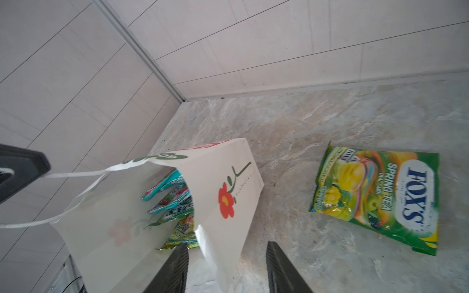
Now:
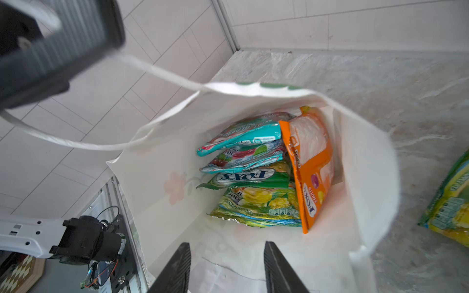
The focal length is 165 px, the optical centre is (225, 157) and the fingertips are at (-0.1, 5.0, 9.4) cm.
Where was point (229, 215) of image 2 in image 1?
[175, 244]
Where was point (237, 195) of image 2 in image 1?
[184, 226]
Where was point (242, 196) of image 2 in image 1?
[188, 226]
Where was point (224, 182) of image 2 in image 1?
[168, 217]
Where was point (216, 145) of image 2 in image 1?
[154, 189]
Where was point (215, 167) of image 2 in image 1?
[159, 206]
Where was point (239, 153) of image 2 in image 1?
[180, 190]
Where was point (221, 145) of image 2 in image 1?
[158, 187]
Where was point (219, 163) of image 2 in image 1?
[164, 202]
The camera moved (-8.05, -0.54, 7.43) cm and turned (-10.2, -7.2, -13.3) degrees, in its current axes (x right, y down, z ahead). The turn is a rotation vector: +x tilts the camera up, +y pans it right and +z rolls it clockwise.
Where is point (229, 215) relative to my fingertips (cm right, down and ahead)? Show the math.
Same point in image 1: (175, 244)
Lens distortion: small
With the camera's turn undone = (175, 244) rotated by (10.2, 7.2, 13.3) degrees = (186, 197)
Parallax in x = 186 - 229 = -43 px
Pixels from centre = 186 - 225 = -39 px
Depth = (focal length × move right - pixels from centre × move ahead) / parallax = (165 × (-8.05) - (-39) × 7.43) / (-43) = (-1328.25 - (-289.77)) / (-43) = -1038.48 / (-43) = 24.2 cm
Right of the camera ≈ 0.5 cm
Down from the camera ≈ 7.9 cm
Offset = (right, down, depth) - fingertips = (0.5, 7.9, 24.2) - (-0.1, 5.0, 9.4) = (0.6, 2.9, 14.8) cm
Is that point where the fingertips would close? no
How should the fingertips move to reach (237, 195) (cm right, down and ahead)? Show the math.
Same point in image 1: (184, 226)
Lens distortion: small
With the camera's turn undone = (184, 226) rotated by (10.2, 7.2, 13.3) degrees = (197, 185)
Parallax in x = 197 - 237 = -40 px
Pixels from centre = 197 - 225 = -28 px
Depth = (focal length × move right - pixels from centre × move ahead) / parallax = (165 × (-8.05) - (-28) × 7.43) / (-40) = (-1328.25 - (-208.04)) / (-40) = -1120.21 / (-40) = 28.0 cm
Right of the camera ≈ 2.0 cm
Down from the camera ≈ 6.0 cm
Offset = (right, down, depth) - fingertips = (2.0, 6.0, 28.0) - (-0.1, 5.0, 9.4) = (2.1, 1.0, 18.6) cm
Is that point where the fingertips would close? no
